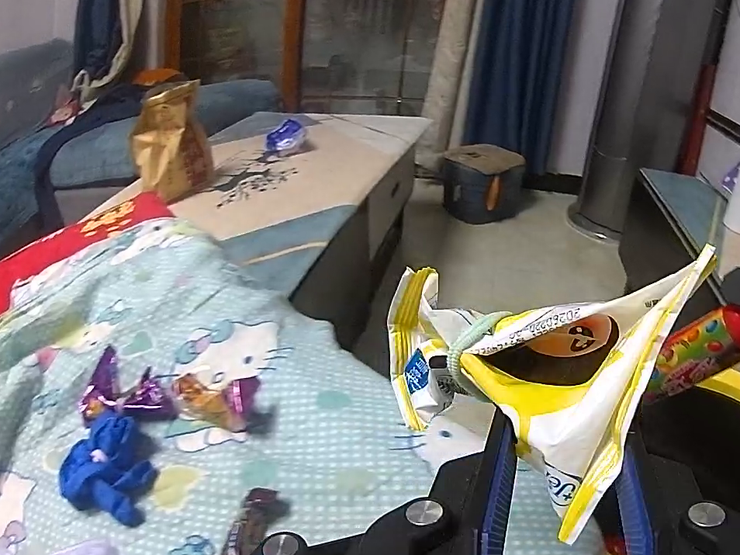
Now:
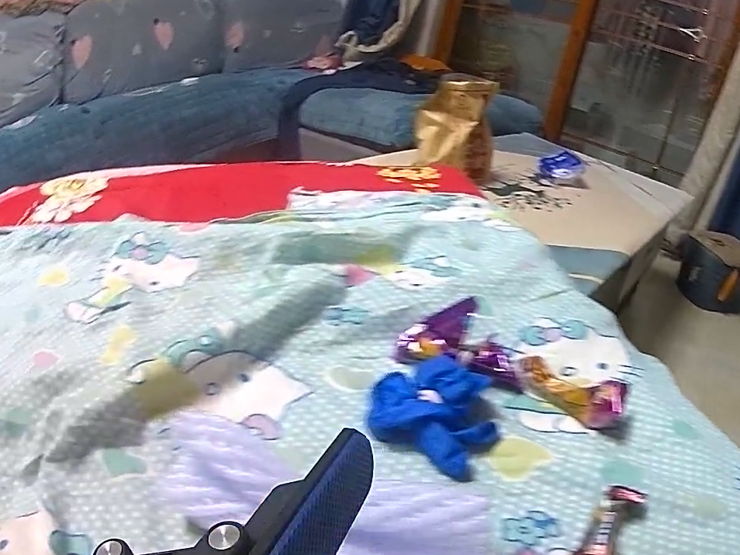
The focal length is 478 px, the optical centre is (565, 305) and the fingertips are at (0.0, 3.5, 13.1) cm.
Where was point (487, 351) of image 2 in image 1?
[141, 389]
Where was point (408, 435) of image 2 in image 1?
[89, 498]
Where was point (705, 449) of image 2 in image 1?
[353, 415]
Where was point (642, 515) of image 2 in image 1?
[286, 511]
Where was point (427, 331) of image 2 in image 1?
[93, 391]
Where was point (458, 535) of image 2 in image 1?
out of view
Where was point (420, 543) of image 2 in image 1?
out of view
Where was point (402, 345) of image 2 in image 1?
[83, 411]
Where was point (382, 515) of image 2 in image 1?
out of view
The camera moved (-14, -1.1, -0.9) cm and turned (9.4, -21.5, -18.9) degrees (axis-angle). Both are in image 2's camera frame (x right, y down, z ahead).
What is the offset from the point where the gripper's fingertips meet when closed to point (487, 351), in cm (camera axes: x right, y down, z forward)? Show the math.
Match in image 1: (141, 389)
Lens distortion: too large to triangulate
Depth ~ 30.7 cm
Right of the camera = (x - centre x) * depth / focal length = (487 - 565) * 30.7 / 478 = -5.0 cm
Down from the camera = (y - centre y) * depth / focal length = (351 - 305) * 30.7 / 478 = 3.0 cm
From the fingertips = (right, down, depth) - fingertips = (-5.0, 3.0, 30.7) - (0.0, 3.5, 13.1) = (-5.0, -0.5, 17.6) cm
Between the fingers? no
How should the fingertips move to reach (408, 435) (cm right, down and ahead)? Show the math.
Match in image 1: (89, 498)
Lens distortion: too large to triangulate
Depth ~ 23.3 cm
Right of the camera ~ -8.2 cm
Down from the camera ~ 6.8 cm
From the fingertips = (right, down, depth) - fingertips = (-8.2, 6.8, 23.3) - (0.0, 3.5, 13.1) = (-8.2, 3.3, 10.2) cm
Between the fingers? no
